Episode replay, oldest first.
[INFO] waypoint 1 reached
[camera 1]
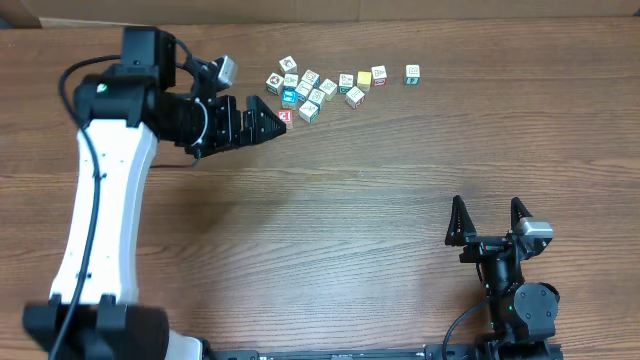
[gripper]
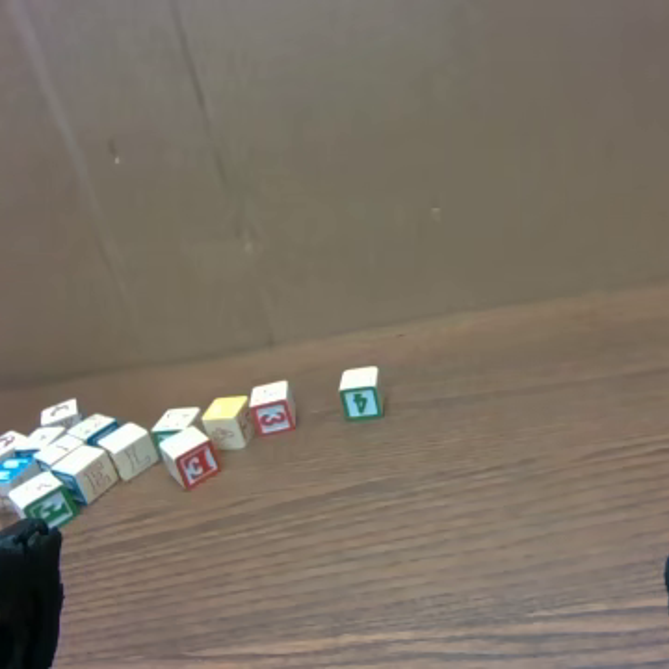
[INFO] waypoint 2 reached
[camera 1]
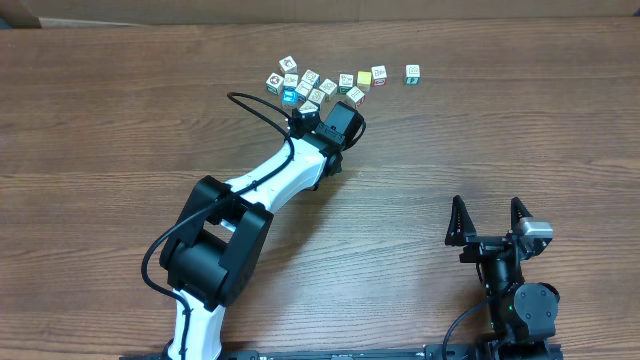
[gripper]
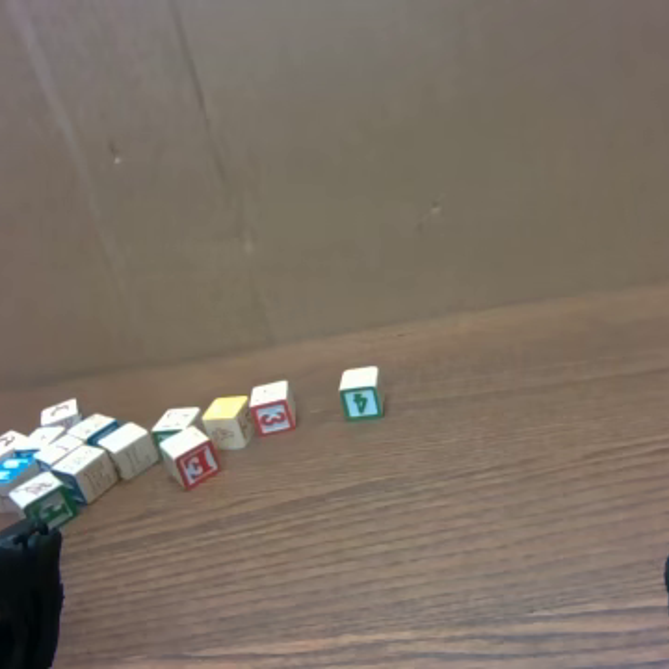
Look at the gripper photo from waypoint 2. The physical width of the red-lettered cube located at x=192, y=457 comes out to 1.4 inches.
